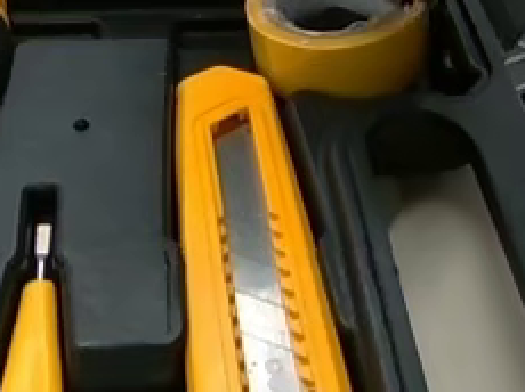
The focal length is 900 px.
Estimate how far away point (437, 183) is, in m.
0.216
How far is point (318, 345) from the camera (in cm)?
17.1
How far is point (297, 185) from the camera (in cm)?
20.2
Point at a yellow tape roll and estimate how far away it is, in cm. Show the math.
Position in the image: (327, 35)
Edge pixels: (249, 25), (425, 25)
Span in pixels = 425 - 249 = 176 px
Actual span ~ 4.2 cm
Depth = focal length * actual span / span in pixels = 900 * 4.2 / 176 = 21.5 cm
